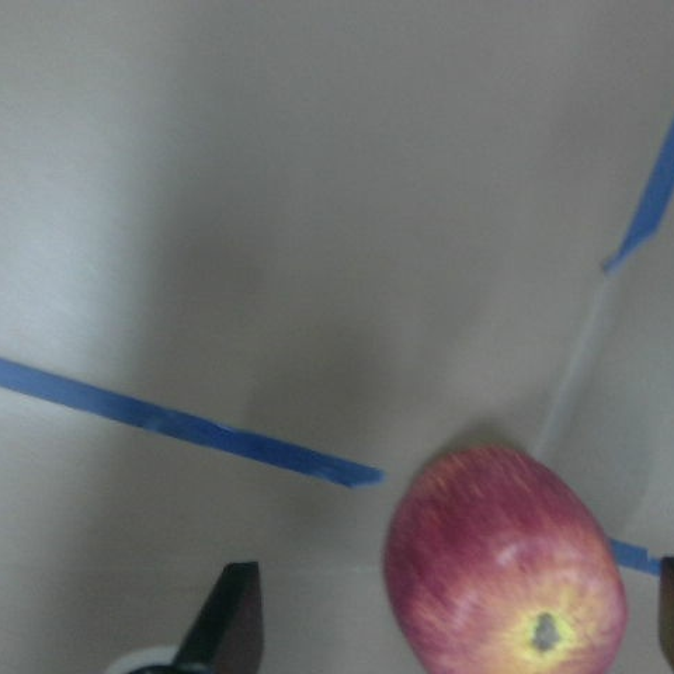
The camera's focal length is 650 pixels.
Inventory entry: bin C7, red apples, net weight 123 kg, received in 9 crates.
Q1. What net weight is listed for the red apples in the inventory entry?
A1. The listed net weight is 123 kg.

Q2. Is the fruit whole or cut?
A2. Whole

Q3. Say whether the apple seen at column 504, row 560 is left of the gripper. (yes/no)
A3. No.

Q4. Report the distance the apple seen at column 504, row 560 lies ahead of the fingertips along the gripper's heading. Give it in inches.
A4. 1.2

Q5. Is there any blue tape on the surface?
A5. Yes, there is

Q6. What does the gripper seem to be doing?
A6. Reaching to pick up an apple

